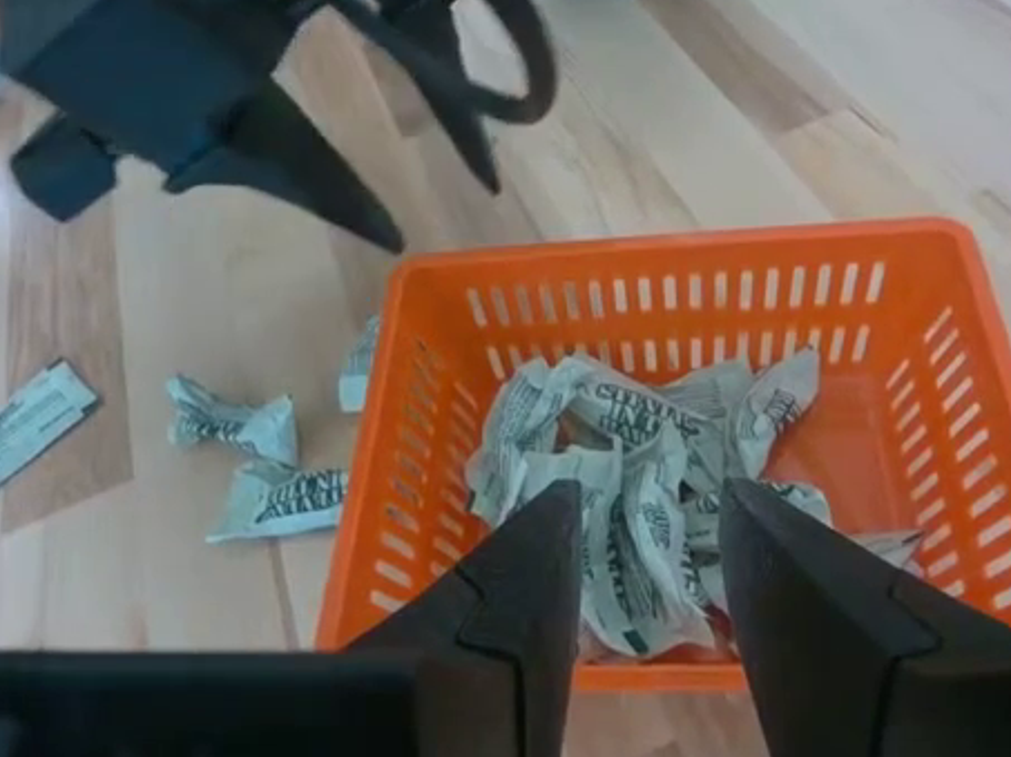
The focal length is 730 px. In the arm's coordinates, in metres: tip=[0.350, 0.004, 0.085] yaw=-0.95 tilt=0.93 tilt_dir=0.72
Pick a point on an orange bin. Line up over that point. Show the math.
Orange bin: pixel (916, 441)
Where the gripper would land: (667, 624)
Error right in the picture ≈ 0.071 m
Error up in the picture ≈ 0.051 m
Picture right, in the arm's axes = (cos(yaw), sin(yaw)) = (cos(-0.95), sin(-0.95)) = (0.582, -0.813)
Picture up, in the arm's axes = (-sin(yaw), cos(yaw)) = (0.813, 0.582)
Move = error right × picture right + error up × picture up = 0.071 × (0.582, -0.813) + 0.051 × (0.813, 0.582) = (0.083, -0.028) m
New position = tip + move = (0.350, 0.004) + (0.083, -0.028) = (0.433, -0.024) m
Distance to move = √(0.083² + (-0.028)²) = 0.088 m
Lined up already (within 0.02 m)? 0.088 ≥ 0.02, so no
